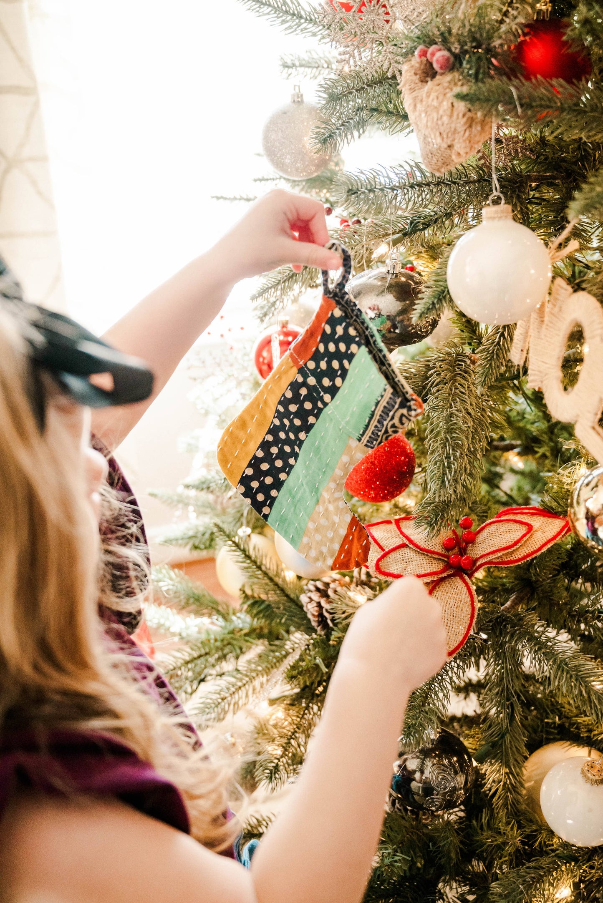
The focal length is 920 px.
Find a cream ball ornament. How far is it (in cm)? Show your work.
Pixel: (498, 269)
Edges: (493, 325), (506, 204)
Size in pixels = sqrt((506 - 493)**2 + (325 - 204)**2) = 122 px
Real size ~ 9.3 cm
Distance from the camera = focal length * real size / size in pixels = 920 * 9.3 / 122 = 70.1 cm
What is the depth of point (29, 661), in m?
0.599
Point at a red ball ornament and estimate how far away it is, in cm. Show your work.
Pixel: (550, 52)
Edges: (523, 36), (589, 74)
Size in pixels = sqrt((589 - 523)**2 + (74 - 36)**2) = 76 px
Real size ~ 5.7 cm
Distance from the camera = focal length * real size / size in pixels = 920 * 5.7 / 76 = 69.0 cm
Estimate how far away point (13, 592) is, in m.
0.592
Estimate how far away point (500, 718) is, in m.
0.939
